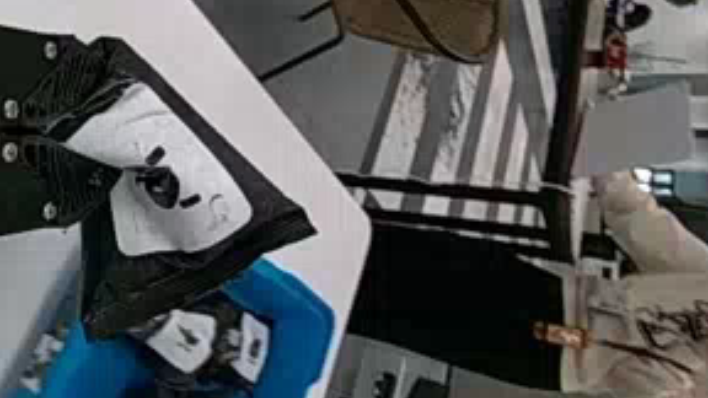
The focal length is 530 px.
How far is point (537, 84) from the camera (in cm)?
592.2
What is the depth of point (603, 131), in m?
1.34
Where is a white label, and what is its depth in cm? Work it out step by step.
Position in the image: (183, 340)
Opposite edges: (169, 360), (207, 314)
Size in the image = √((207 − 169)² + (360 − 314)²) = 60 px
Physical size ≈ 4.9 cm
Distance from the camera = focal length × physical size / size in the image = 530 × 4.9 / 60 = 43.3 cm
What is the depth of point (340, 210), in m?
0.76
